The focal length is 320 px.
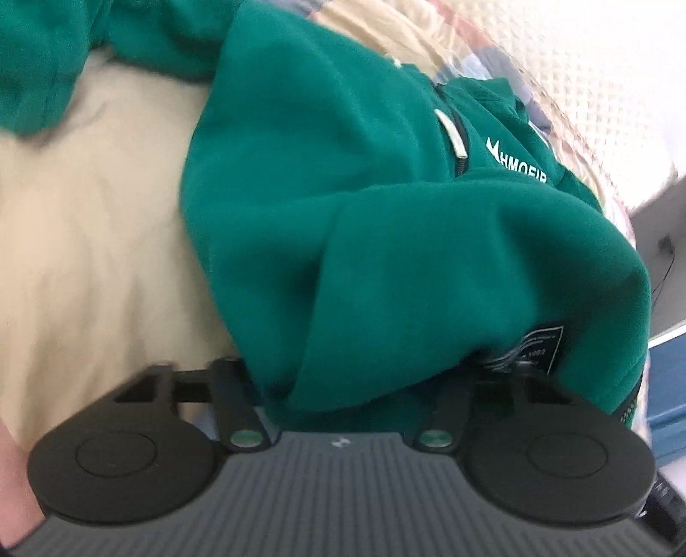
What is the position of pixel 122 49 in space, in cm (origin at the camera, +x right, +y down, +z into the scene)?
(-18.7, -19.0, 17.2)

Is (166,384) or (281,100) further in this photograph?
(281,100)

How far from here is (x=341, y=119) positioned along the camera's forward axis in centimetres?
17.2

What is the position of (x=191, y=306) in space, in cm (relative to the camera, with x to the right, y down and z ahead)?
(-7.7, 1.7, 15.0)

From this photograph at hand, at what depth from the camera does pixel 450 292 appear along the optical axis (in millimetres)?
86

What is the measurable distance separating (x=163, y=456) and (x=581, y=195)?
1.900 feet

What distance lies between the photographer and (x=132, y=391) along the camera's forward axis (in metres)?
0.076

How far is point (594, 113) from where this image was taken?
2.679 feet

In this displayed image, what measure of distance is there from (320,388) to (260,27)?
9.36 inches

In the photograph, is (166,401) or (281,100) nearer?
(166,401)

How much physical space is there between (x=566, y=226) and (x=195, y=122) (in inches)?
9.08

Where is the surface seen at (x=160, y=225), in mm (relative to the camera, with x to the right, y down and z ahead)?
(-101, -26, 156)

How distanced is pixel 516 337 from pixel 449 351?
0.074 feet

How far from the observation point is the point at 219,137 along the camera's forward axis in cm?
17.8

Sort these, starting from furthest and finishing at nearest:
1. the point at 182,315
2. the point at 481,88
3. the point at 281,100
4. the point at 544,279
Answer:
1. the point at 481,88
2. the point at 281,100
3. the point at 182,315
4. the point at 544,279

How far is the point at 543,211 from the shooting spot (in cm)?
8.3

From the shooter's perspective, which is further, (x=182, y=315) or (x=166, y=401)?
(x=182, y=315)

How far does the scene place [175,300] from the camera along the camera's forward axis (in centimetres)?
14.6

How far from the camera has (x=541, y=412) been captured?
6.2cm

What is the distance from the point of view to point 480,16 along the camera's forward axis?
0.730 meters

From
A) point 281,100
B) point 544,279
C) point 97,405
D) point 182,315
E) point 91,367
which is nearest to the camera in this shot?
point 97,405

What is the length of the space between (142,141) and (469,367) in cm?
21.9

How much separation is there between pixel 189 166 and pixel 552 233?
189mm
